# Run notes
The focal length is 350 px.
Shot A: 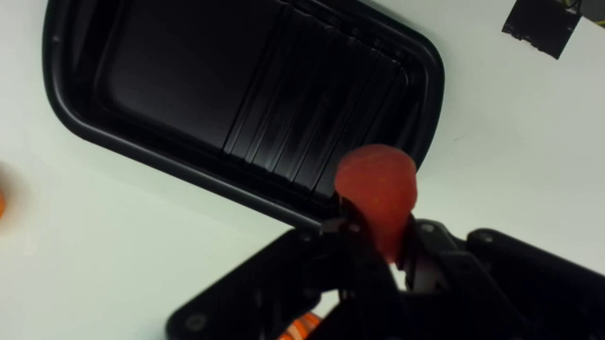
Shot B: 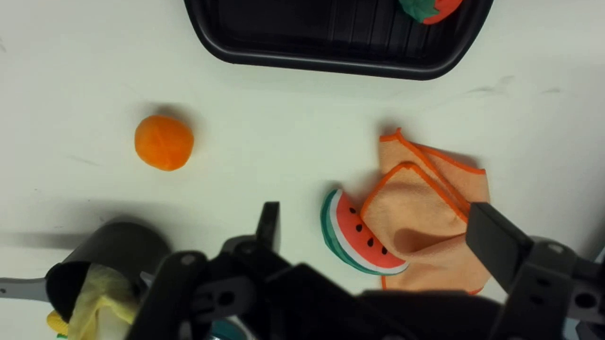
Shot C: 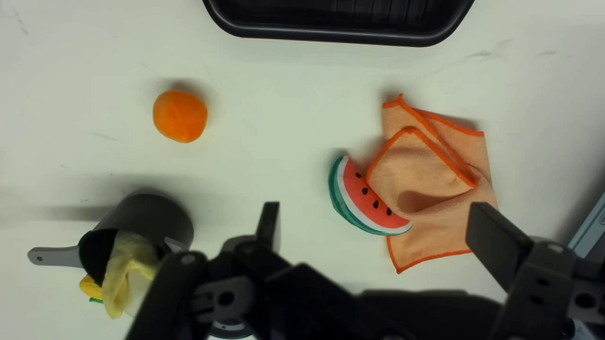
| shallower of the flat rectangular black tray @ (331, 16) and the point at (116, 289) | the flat rectangular black tray @ (331, 16) |
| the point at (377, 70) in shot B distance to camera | 0.314 m |
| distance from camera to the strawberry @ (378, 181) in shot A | 0.146 m |
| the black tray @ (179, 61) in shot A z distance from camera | 0.245 m |
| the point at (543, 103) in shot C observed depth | 0.392 m |
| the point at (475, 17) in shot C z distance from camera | 0.346 m |
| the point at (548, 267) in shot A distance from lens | 0.104 m |
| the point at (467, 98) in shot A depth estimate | 0.261 m |
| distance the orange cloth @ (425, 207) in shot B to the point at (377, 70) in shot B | 0.160 m |
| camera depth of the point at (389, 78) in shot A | 0.252 m |
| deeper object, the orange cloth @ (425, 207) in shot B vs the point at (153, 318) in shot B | the orange cloth @ (425, 207) in shot B |
